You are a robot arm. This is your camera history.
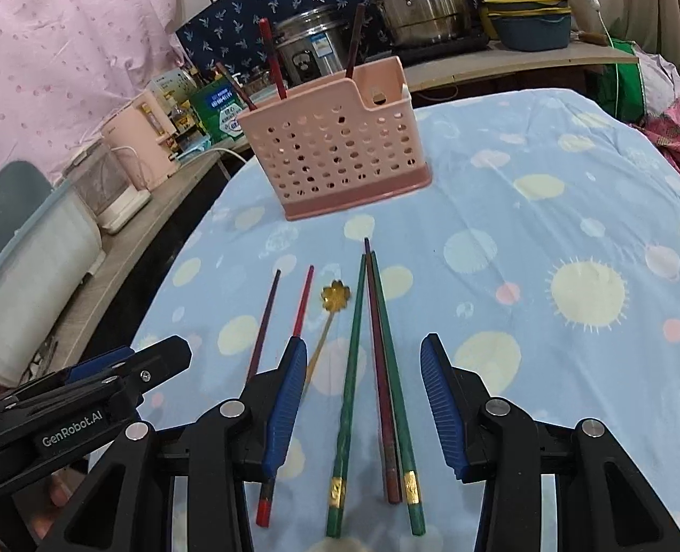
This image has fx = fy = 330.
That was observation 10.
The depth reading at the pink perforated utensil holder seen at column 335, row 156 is 34.0 cm.
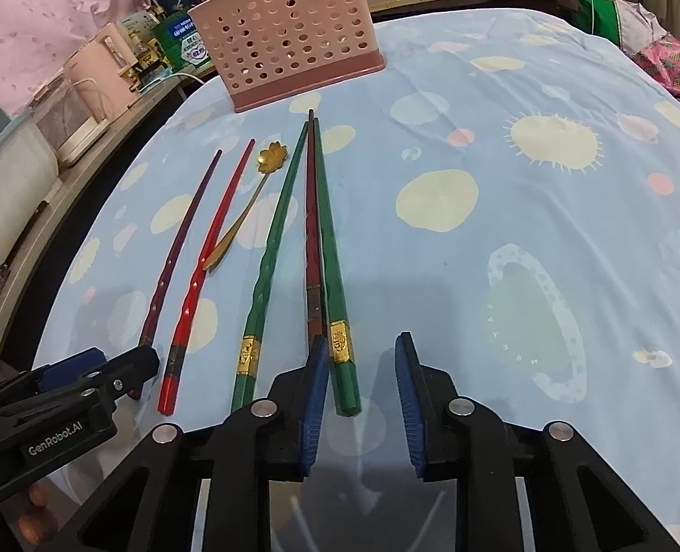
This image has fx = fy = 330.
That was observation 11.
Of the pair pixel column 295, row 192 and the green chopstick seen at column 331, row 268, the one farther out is pixel column 295, row 192.
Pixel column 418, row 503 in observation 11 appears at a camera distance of 9.3 cm.
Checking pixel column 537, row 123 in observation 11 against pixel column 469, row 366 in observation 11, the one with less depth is pixel column 469, row 366 in observation 11.
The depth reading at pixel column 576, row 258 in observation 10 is 21.1 cm.
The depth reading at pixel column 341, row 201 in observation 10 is 38.2 cm.
